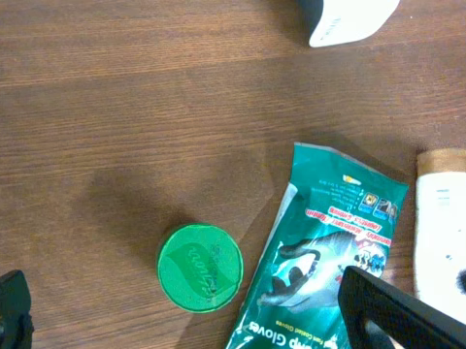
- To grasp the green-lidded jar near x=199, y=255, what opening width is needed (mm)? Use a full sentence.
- For the green-lidded jar near x=199, y=255, the width is 65 millimetres.
